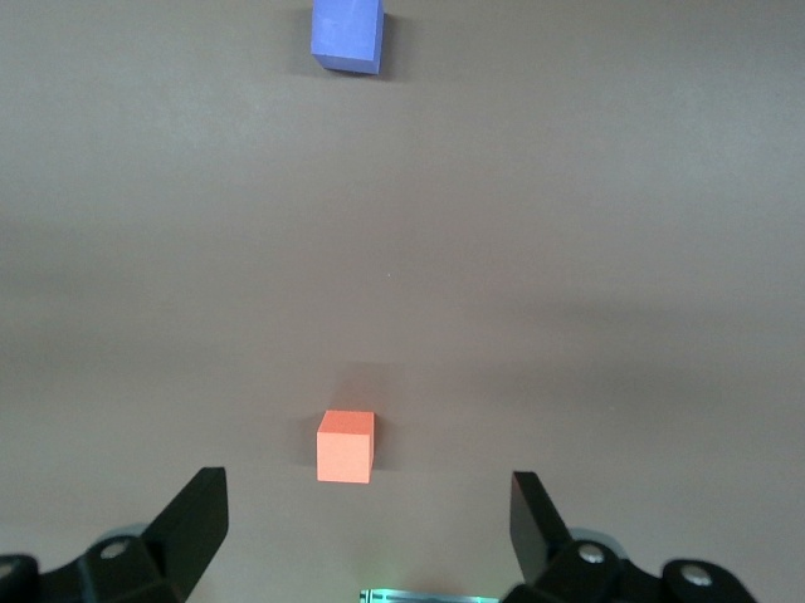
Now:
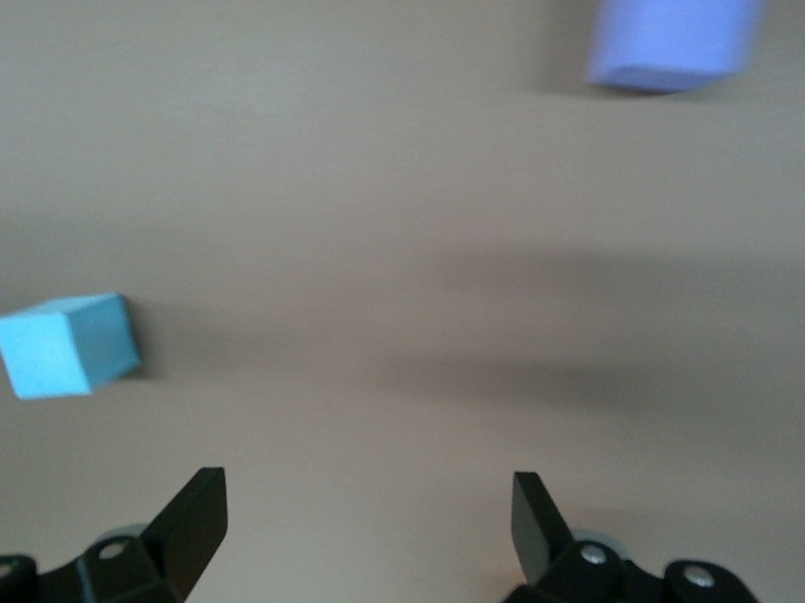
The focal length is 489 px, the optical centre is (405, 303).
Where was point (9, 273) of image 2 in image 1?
out of view
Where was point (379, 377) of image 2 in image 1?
[206, 268]
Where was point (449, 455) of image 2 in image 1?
[260, 324]
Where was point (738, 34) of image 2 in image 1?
[373, 36]
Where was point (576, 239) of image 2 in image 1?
[325, 167]
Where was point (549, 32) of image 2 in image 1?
[292, 34]
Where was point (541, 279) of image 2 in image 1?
[306, 195]
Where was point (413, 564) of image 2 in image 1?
[243, 411]
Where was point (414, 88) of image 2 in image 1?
[212, 69]
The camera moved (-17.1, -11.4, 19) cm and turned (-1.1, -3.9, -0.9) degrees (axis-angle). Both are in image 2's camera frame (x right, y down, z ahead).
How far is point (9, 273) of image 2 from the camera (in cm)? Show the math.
Same point in image 1: out of view, so can't triangulate
Estimated depth ≈ 39.5 cm
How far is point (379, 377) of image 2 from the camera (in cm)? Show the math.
Same point in image 1: (206, 268)
Lens distortion: small
Without the rotation = (206, 268) rotated by (1.1, 3.9, 0.9) degrees = (244, 257)
Disparity in x = 244 − 379 = -135 px
Pixels from centre = 244 − 405 = -161 px
Depth = (focal length × move right − pixels from centre × move ahead) / disparity = (489 × (-17.1) − (-161) × 19) / (-135) = (-8361.9 − (-3059)) / (-135) = -5302.9 / (-135) = 39.3 cm
